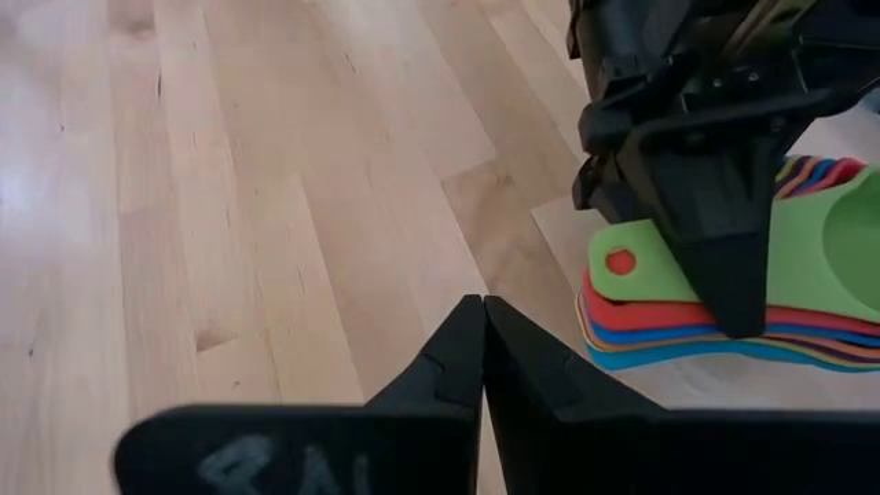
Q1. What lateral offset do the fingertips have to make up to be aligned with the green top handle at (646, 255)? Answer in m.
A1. right: 0.060 metres

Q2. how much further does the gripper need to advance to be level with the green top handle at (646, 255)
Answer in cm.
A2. 4.7 centimetres

